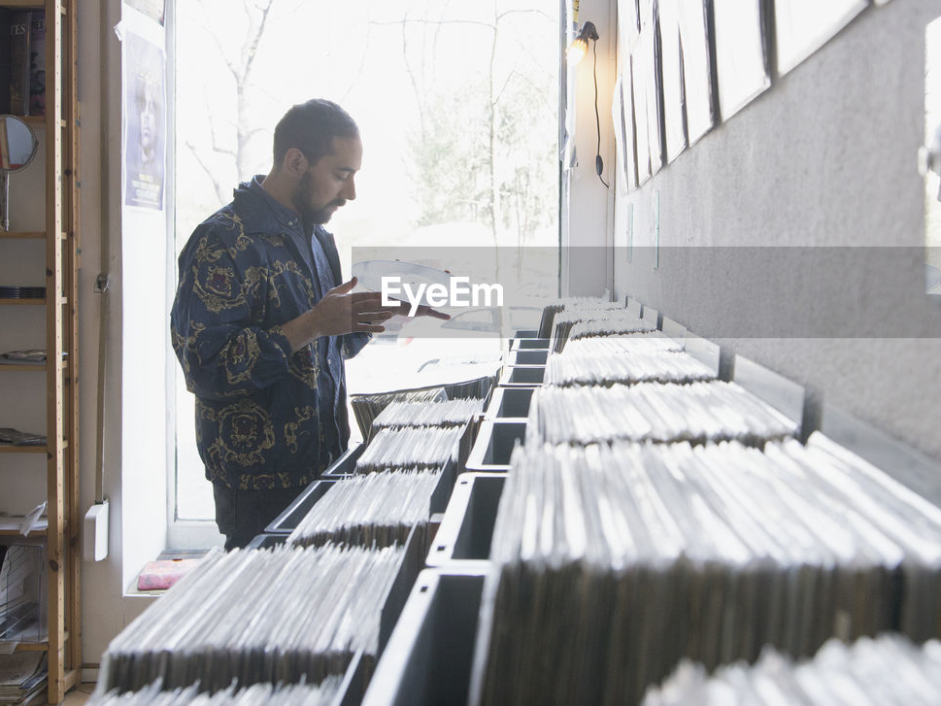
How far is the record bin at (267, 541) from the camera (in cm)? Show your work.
Edges: (250, 541), (286, 541)
Physical size ≈ 4.5 cm
Size in pixels = 286 - 250 = 36 px
Focal length ≈ 760 px
Distance = focal length * physical size / size in pixels = 760 * 4.5 / 36 = 95.0 cm
